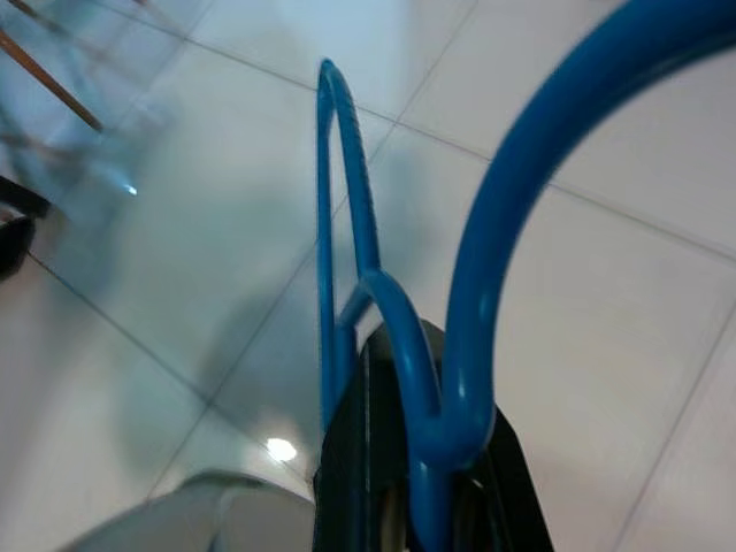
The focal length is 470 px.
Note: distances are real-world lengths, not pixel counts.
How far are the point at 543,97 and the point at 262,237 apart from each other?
809 millimetres

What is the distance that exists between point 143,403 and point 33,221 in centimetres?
46.3

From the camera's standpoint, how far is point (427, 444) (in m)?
0.062

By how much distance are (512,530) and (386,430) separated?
21 millimetres

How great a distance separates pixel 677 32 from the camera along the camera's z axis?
0.052 meters

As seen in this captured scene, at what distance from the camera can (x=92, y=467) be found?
2.518ft

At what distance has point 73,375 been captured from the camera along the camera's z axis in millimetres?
817

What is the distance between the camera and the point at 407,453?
6.5cm

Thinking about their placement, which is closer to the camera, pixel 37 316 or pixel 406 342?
pixel 406 342

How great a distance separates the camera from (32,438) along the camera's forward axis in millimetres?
799

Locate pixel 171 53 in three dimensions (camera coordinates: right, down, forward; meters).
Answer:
(-0.438, -0.482, 1.039)

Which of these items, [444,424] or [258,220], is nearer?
[444,424]

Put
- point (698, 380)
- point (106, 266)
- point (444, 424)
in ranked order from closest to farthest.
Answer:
1. point (444, 424)
2. point (698, 380)
3. point (106, 266)

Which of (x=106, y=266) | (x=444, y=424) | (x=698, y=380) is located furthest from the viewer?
(x=106, y=266)

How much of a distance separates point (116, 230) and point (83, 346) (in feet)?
0.738

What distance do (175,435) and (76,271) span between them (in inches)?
15.04

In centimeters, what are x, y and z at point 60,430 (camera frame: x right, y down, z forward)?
(-52.5, 27.5, 79.4)

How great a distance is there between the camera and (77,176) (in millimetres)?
977

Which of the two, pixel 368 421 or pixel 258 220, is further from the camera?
pixel 258 220

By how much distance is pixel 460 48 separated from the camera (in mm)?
861

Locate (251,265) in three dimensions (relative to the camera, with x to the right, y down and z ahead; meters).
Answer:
(-0.208, -0.008, 0.832)

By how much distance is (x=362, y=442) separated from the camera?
6.7 centimetres

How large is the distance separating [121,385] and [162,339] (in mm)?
100
